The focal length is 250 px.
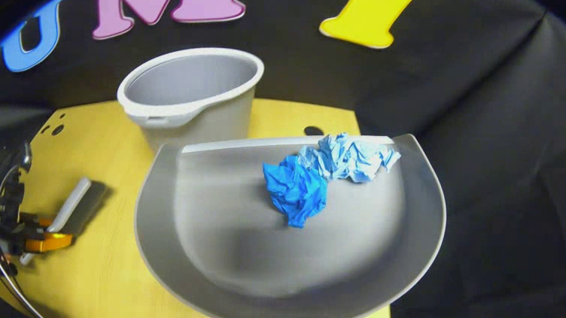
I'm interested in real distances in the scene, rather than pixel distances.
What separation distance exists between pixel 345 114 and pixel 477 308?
0.739 m

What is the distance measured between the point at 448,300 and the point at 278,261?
64.6 cm

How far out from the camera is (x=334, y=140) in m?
0.180

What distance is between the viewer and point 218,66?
45.7 cm

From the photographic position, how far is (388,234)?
0.495ft

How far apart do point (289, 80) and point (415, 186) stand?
531 mm

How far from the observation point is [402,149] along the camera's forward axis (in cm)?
18.4

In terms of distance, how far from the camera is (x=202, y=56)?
0.441 m

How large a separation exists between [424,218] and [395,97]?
0.578 metres

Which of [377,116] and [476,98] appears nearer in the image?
[476,98]

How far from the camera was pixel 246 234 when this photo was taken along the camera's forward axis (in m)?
0.162

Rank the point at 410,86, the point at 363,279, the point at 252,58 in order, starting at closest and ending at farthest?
the point at 363,279 → the point at 252,58 → the point at 410,86

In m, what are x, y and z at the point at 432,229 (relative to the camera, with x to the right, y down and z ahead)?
(0.096, 0.046, 0.126)

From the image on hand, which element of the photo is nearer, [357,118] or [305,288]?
[305,288]

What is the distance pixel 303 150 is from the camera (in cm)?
18.3

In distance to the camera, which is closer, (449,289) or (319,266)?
(319,266)

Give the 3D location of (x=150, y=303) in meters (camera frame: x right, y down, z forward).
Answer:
(-0.247, 0.275, 0.308)

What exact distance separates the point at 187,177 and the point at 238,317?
0.130 metres

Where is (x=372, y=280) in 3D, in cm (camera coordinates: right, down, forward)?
(5.8, 8.5, 12.6)

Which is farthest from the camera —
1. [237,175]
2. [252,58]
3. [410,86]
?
[410,86]

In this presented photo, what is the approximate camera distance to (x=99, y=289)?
0.303 metres

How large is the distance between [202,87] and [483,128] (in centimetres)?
70.4

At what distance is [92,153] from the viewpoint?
519mm
